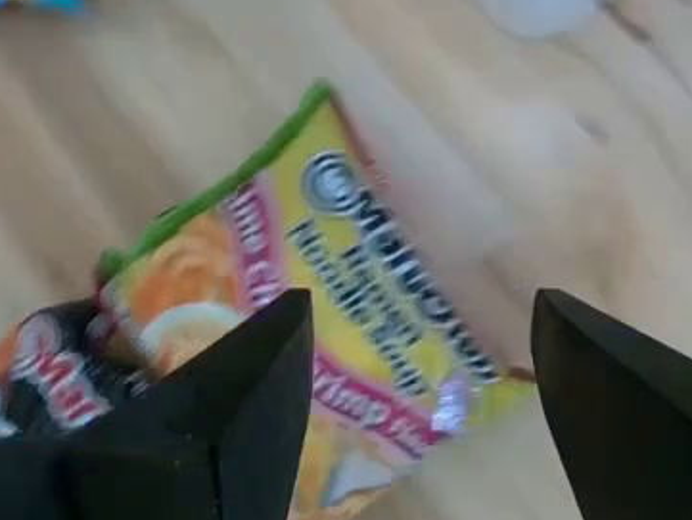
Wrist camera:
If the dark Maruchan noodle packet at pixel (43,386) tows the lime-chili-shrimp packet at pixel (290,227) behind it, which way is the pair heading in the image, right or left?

Left

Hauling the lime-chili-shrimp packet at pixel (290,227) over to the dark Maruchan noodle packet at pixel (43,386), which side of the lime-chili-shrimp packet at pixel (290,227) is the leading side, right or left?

Left

